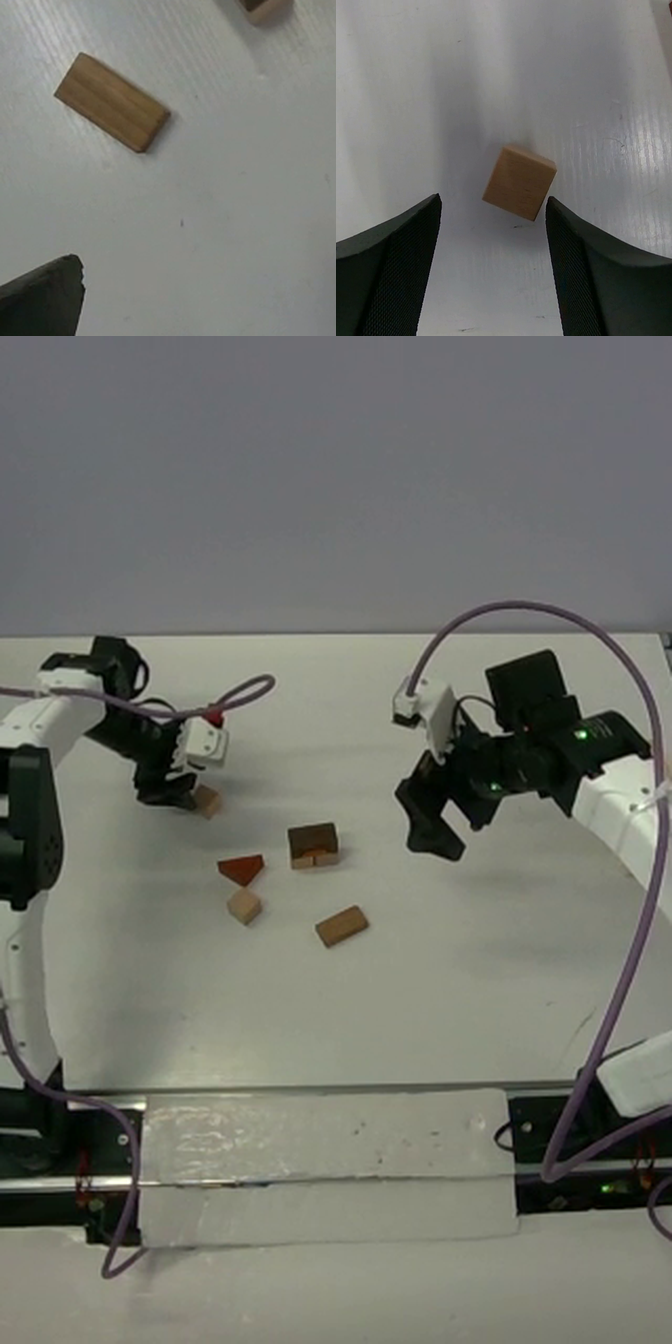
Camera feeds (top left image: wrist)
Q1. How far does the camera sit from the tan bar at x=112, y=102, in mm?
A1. 322 millimetres

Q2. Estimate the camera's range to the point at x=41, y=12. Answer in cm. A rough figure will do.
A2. 34 centimetres

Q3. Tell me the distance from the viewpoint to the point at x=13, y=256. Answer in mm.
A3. 355 millimetres

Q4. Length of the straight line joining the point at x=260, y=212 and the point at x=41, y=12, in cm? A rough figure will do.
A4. 18 centimetres

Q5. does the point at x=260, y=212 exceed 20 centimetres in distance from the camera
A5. Yes

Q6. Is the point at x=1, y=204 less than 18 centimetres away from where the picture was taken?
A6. No

